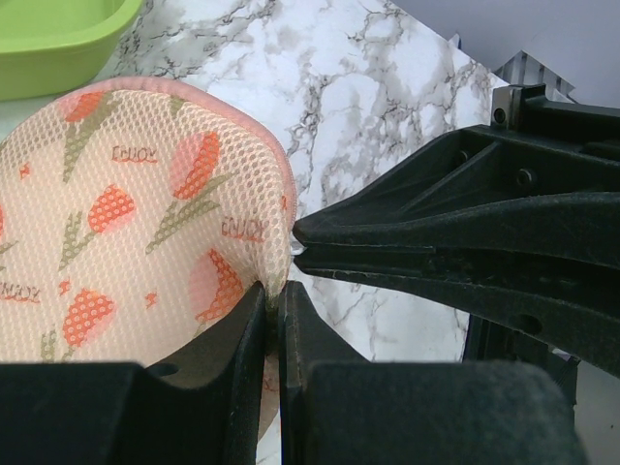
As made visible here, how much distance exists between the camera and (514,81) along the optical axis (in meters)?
0.521

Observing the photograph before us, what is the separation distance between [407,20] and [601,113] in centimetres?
39.0

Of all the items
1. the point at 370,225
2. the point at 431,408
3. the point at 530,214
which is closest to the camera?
the point at 431,408

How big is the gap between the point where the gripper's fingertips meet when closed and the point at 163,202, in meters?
0.056

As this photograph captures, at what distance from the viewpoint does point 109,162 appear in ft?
0.550

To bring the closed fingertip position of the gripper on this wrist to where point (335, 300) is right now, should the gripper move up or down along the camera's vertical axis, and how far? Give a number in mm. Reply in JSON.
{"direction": "down", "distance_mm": 32}

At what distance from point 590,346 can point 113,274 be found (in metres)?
0.161

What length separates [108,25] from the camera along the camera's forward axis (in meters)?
0.229

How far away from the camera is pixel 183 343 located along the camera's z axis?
0.151 meters

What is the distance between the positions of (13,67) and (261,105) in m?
0.180

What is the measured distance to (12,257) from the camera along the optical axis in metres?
0.166

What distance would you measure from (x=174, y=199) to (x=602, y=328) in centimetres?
14.4

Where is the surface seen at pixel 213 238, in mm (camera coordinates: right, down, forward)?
(-35, 2, 151)

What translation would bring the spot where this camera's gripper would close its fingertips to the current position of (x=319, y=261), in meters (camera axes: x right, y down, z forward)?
(0.016, -0.010, 0.005)

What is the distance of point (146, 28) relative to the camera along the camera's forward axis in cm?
33.1

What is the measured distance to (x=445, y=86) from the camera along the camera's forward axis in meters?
0.461

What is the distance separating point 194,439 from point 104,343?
12.5 cm

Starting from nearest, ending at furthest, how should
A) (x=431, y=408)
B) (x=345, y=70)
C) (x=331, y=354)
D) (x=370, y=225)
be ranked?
(x=431, y=408)
(x=331, y=354)
(x=370, y=225)
(x=345, y=70)

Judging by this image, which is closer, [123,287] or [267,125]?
[123,287]

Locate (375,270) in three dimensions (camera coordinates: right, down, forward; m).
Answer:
(0.022, 0.013, 0.145)

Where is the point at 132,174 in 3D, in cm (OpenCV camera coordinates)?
(-7.1, -2.3, 16.5)

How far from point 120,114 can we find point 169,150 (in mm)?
29

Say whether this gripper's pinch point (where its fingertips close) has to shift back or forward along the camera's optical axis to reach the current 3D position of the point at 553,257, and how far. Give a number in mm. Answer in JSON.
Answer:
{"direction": "back", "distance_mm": 19}

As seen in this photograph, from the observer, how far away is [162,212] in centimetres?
16.0

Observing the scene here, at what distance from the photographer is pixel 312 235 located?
0.487 ft

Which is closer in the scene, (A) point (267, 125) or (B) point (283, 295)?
(B) point (283, 295)

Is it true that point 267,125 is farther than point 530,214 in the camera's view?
Yes
